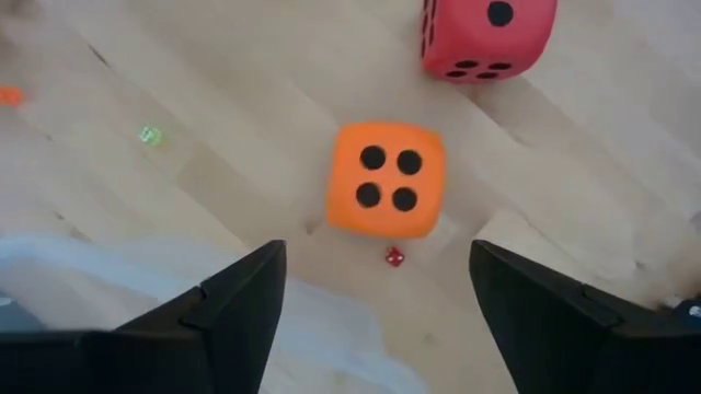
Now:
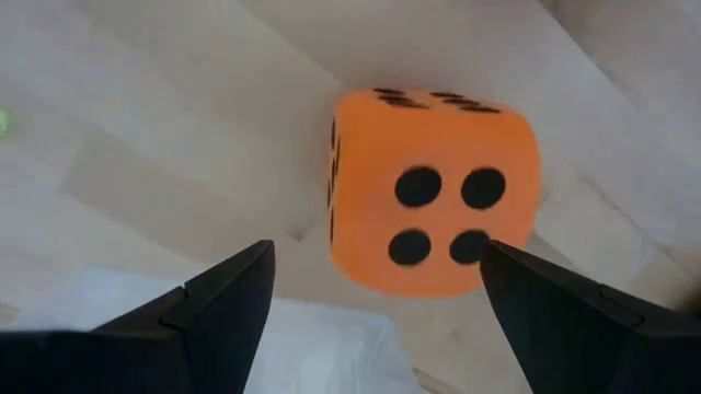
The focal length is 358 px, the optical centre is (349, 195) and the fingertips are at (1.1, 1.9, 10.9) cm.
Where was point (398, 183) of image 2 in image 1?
[362, 154]
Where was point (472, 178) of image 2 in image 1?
[402, 155]
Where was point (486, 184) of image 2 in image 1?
[411, 159]
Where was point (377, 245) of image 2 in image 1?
[349, 191]
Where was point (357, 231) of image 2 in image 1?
[339, 182]
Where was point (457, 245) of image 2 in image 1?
[396, 196]
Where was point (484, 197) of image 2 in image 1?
[410, 167]
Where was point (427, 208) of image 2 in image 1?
[378, 170]
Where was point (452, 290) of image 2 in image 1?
[397, 229]
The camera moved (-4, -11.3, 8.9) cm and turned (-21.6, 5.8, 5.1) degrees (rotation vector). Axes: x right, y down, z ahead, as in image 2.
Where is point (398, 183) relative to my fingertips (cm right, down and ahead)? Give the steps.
In image 1: (362, 154)
Lens distortion: small
With the camera's turn undone = (362, 154) rotated by (21.6, -5.8, -5.1) degrees = (314, 4)
Shift in y = 4 - 183 = -179 px
Pixels from centre = 4 - 195 = -191 px
Depth = (focal length * move down - pixels from centre * move ahead) / shift = (358 * (-11.3) - (-191) * 8.9) / (-179) = (-4045.4 - (-1699.9)) / (-179) = -2345.5 / (-179) = 13.1 cm
Right of the camera = (x - centre x) * depth / focal length = (398 - 349) * 13.1 / 358 = 1.8 cm
Down from the camera = (y - centre y) * depth / focal length = (183 - 195) * 13.1 / 358 = -0.4 cm
From the fingertips = (right, down, depth) - fingertips = (1.8, -0.4, 13.1) - (1.1, 1.9, 10.9) = (0.7, -2.3, 2.2) cm
If I closed now, would that point be between the fingertips? no
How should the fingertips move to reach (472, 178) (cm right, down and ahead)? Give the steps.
In image 1: (402, 155)
Lens distortion: small
With the camera's turn undone = (402, 155) rotated by (21.6, -5.8, -5.1) degrees = (359, 2)
Shift in y = 2 - 178 = -176 px
Pixels from centre = 2 - 195 = -193 px
Depth = (focal length * move down - pixels from centre * move ahead) / shift = (358 * (-11.3) - (-193) * 8.9) / (-176) = (-4045.4 - (-1717.7)) / (-176) = -2327.7 / (-176) = 13.2 cm
Right of the camera = (x - centre x) * depth / focal length = (472 - 349) * 13.2 / 358 = 4.5 cm
Down from the camera = (y - centre y) * depth / focal length = (178 - 195) * 13.2 / 358 = -0.6 cm
From the fingertips = (right, down, depth) - fingertips = (4.5, -0.6, 13.2) - (1.1, 1.9, 10.9) = (3.4, -2.5, 2.3) cm
If I closed now, would that point be between the fingertips? no
